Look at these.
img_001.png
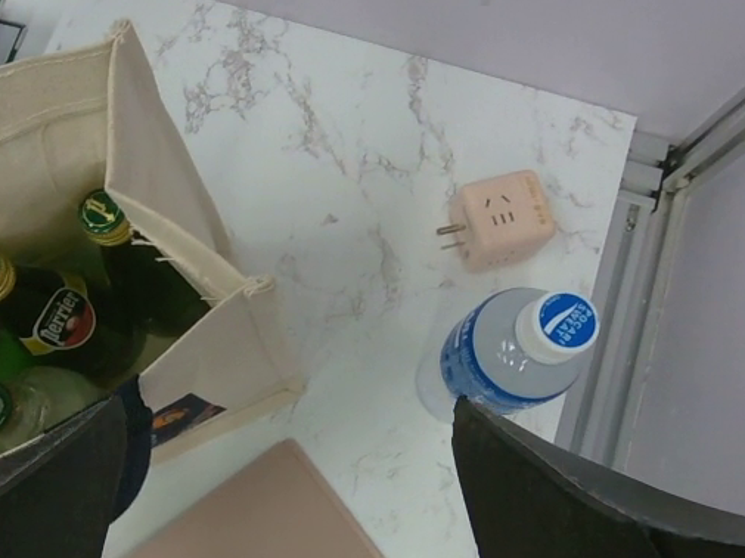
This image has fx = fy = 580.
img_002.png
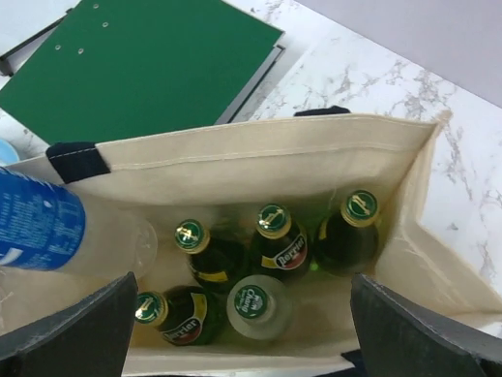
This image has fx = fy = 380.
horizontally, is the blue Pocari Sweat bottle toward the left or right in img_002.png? Left
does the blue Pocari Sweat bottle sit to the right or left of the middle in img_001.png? Right
